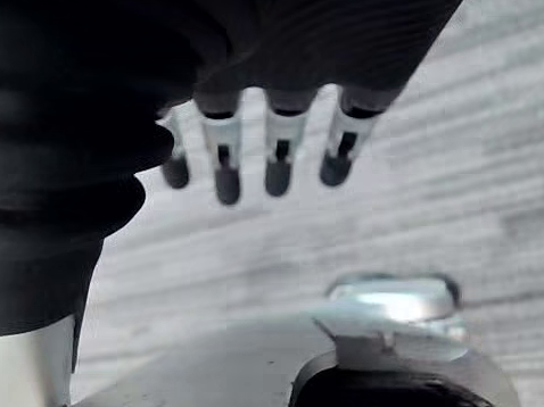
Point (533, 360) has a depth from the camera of forty-eight centimetres.
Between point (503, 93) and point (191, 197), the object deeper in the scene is point (191, 197).
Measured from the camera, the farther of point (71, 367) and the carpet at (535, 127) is the carpet at (535, 127).
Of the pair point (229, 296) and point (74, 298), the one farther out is point (229, 296).
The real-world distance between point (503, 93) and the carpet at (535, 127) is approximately seven centimetres.
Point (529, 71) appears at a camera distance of fifty-four centimetres.
